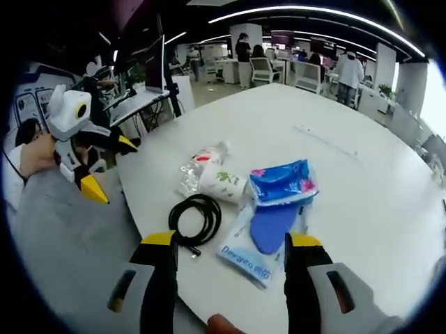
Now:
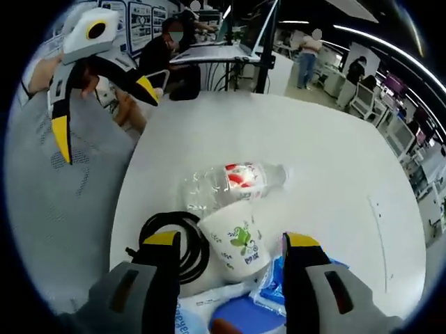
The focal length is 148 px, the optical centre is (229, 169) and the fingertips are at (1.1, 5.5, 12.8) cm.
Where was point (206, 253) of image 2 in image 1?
[217, 209]
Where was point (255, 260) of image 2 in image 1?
[238, 181]
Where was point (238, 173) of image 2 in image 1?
[200, 155]
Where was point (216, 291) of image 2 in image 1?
[239, 221]
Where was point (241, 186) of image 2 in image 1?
[206, 160]
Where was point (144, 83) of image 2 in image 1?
[124, 140]
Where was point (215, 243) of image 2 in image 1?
[213, 189]
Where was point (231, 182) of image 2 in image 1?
[200, 161]
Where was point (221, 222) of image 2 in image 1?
[207, 177]
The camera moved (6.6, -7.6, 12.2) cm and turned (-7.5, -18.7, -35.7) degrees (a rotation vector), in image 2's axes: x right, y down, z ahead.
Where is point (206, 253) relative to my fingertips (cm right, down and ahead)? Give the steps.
Match in image 1: (217, 209)
Lens distortion: too large to triangulate
Depth by eye ≈ 17.4 cm
Right of the camera ≈ -3.0 cm
Down from the camera ≈ 11.3 cm
From the fingertips = (right, down, depth) − fingertips = (-3.0, 11.3, 17.4) − (1.1, 5.5, 12.8) = (-4.1, 5.8, 4.6) cm
Is that point where the fingertips would close? no
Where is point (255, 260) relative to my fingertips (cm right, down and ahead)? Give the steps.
Match in image 1: (238, 181)
Lens distortion: too large to triangulate
Depth by eye ≈ 13.5 cm
Right of the camera ≈ 2.8 cm
Down from the camera ≈ 9.8 cm
From the fingertips = (right, down, depth) − fingertips = (2.8, 9.8, 13.5) − (1.1, 5.5, 12.8) = (1.7, 4.3, 0.7) cm
Is that point where the fingertips would close? no
